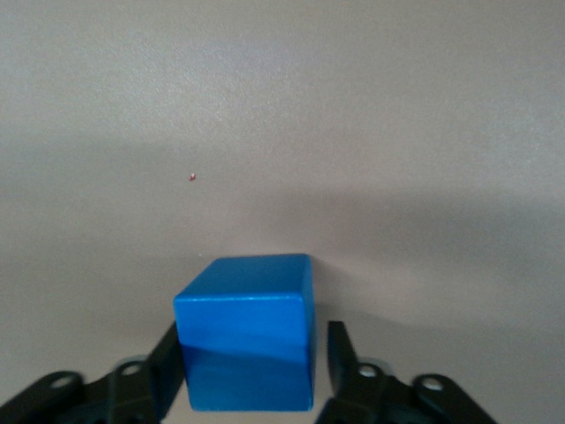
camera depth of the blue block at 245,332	0.13 metres.
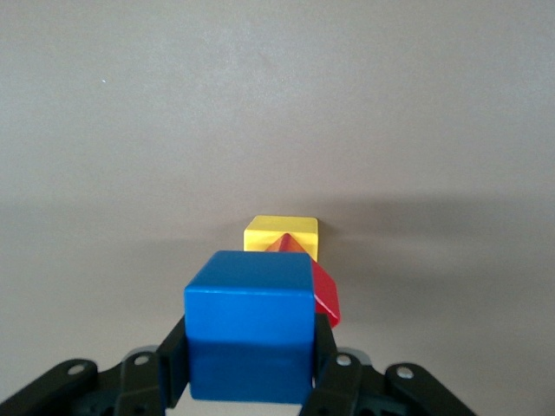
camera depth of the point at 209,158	0.26 metres.
